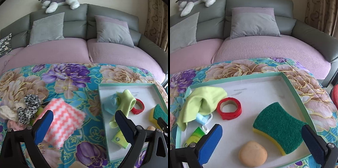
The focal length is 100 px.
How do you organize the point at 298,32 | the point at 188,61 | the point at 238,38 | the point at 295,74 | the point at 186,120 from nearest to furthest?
the point at 186,120 → the point at 295,74 → the point at 188,61 → the point at 238,38 → the point at 298,32

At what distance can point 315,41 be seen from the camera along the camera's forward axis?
0.64 m

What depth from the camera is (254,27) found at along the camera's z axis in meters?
0.66

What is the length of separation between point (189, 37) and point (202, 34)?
0.14 m

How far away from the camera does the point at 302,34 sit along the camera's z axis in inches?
30.28

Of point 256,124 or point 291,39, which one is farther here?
point 291,39

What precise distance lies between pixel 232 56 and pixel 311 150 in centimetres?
48.0

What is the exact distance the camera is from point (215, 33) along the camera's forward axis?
2.620 ft

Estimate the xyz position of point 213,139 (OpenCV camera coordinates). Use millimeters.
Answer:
(-44, 56, 81)

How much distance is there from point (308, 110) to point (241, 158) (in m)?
0.18

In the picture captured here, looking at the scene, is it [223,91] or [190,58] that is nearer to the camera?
[223,91]

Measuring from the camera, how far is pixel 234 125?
0.19 metres

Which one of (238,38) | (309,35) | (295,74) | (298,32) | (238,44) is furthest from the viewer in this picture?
(298,32)

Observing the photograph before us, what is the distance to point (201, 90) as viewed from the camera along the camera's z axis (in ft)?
0.61

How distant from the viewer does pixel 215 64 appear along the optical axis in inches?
15.15

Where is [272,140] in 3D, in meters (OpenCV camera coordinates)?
(0.033, 0.101, 0.147)

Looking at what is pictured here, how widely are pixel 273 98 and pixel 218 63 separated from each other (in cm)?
28.3

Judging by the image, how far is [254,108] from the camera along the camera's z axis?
0.720 ft

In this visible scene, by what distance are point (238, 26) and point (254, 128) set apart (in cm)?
74.0

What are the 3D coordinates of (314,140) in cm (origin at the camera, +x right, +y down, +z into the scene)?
(5.6, 5.1, 6.4)

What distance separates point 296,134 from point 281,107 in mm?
65

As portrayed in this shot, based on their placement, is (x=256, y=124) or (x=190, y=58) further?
(x=190, y=58)

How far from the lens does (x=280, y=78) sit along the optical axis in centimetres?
28.5
